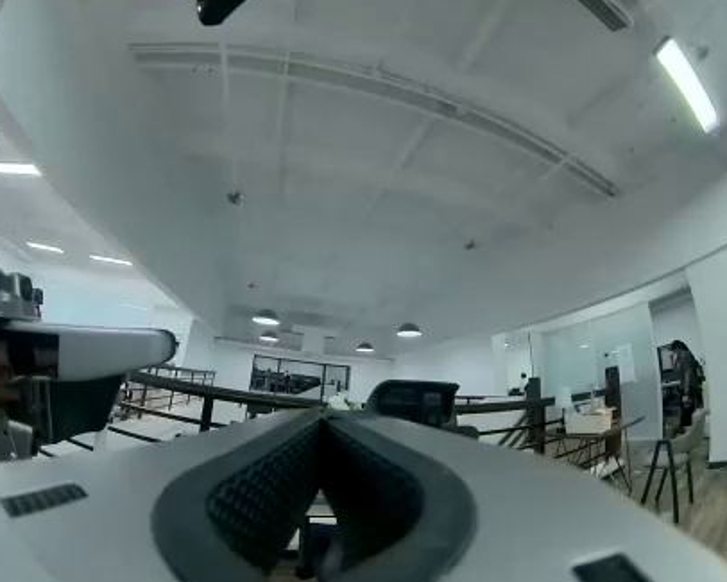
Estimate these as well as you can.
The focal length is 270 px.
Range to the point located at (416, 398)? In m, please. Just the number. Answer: 0.85
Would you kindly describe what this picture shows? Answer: A wide-angle view past a gripper with dark fingers shows a bright indoor space with a high white ceiling, dark railings, hanging lamps and a seating area on the right.
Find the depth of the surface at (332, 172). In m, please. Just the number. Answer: 3.18
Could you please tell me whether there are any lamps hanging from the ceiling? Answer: Yes, several dome-shaped lamps hang from the ceiling.
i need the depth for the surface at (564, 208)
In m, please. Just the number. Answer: 3.51
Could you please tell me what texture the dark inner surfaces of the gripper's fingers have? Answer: A bumpy, grid-like texture
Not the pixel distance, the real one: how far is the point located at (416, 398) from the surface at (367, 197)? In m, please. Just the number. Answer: 3.23
